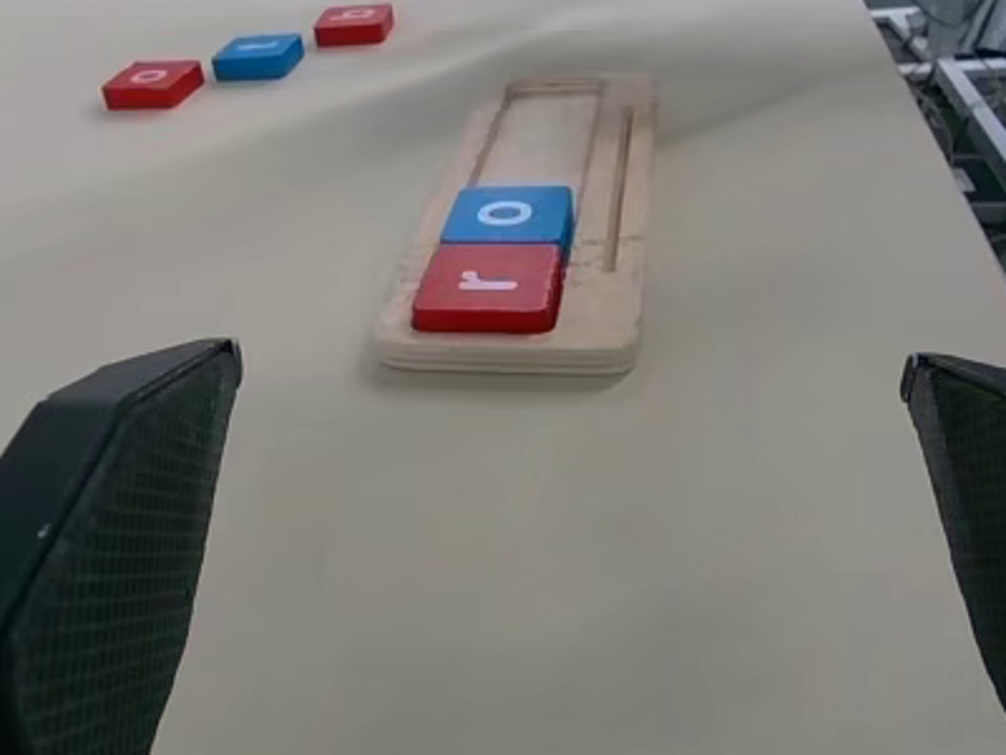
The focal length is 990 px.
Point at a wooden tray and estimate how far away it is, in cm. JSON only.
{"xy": [577, 134], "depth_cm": 31.6}
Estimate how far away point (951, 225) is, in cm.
25.4
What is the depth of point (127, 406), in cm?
7.5
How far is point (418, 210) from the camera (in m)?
0.288
